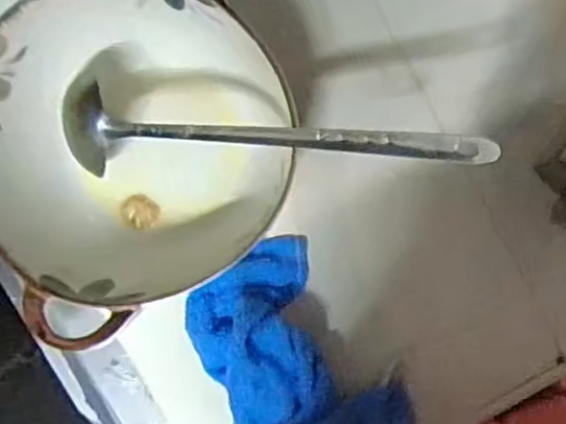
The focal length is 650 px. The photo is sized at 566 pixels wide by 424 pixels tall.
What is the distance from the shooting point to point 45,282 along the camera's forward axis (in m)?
0.411

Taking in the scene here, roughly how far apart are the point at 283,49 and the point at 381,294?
0.192m

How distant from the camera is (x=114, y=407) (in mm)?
483

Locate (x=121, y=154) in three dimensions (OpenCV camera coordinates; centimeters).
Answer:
(-10.7, -3.9, 46.9)

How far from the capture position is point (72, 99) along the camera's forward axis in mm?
436

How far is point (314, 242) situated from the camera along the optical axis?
474 mm

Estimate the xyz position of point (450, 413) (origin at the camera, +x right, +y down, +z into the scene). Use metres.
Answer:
(0.124, 0.151, 0.466)

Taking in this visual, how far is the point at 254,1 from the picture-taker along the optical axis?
1.551 ft

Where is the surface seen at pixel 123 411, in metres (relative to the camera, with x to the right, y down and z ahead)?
(-0.110, 0.141, 0.484)

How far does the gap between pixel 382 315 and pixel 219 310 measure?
117 mm

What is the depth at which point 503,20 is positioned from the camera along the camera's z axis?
1.514 ft

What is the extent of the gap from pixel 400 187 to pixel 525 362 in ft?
0.533

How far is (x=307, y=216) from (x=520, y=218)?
0.528 ft

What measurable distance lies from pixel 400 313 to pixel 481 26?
224mm

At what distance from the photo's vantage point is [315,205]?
0.475 m

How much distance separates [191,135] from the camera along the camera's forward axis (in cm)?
40.3

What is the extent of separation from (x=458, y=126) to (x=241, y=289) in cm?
19.5

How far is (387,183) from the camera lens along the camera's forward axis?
0.474 metres
